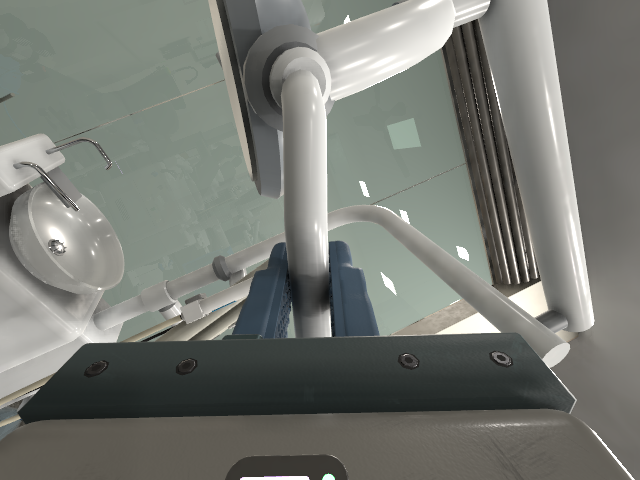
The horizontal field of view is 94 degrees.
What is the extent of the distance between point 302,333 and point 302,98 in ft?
0.33

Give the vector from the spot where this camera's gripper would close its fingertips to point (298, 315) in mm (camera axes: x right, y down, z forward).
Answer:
(-5, 25, -28)

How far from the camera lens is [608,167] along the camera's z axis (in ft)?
4.57

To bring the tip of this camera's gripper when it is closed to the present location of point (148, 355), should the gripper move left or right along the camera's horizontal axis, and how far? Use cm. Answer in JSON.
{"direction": "left", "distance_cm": 3.6}

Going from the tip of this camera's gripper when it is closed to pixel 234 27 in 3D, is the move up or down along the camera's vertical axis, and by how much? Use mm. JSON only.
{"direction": "up", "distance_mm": 123}

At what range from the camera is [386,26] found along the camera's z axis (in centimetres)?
14.7

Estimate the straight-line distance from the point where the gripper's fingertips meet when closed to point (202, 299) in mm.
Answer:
388

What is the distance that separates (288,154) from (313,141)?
11 millimetres

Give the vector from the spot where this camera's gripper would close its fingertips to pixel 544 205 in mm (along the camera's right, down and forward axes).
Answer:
(284, -53, 209)

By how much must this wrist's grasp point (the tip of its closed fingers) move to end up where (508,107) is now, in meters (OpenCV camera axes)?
(0.212, -0.156, 0.167)

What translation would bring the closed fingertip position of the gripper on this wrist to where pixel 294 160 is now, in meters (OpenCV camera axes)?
(-0.005, -0.040, -0.048)

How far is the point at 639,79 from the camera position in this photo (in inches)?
45.74

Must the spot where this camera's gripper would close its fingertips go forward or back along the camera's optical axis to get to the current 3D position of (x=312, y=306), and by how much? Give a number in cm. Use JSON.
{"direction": "back", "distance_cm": 3.2}

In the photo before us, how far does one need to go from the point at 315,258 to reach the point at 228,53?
137 mm

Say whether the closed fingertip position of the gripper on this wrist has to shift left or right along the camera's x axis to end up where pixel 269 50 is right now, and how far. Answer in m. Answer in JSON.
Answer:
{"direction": "left", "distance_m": 0.018}

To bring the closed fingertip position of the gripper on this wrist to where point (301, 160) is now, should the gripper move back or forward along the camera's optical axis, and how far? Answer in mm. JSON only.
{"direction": "back", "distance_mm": 48}

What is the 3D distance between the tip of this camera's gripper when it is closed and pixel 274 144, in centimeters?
7.9

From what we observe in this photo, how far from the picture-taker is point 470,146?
5.278 ft

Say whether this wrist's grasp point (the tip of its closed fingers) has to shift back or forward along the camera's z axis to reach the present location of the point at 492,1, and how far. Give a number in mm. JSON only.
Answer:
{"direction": "forward", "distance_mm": 117}

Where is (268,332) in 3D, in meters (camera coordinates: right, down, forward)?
(-0.017, 0.030, 0.097)
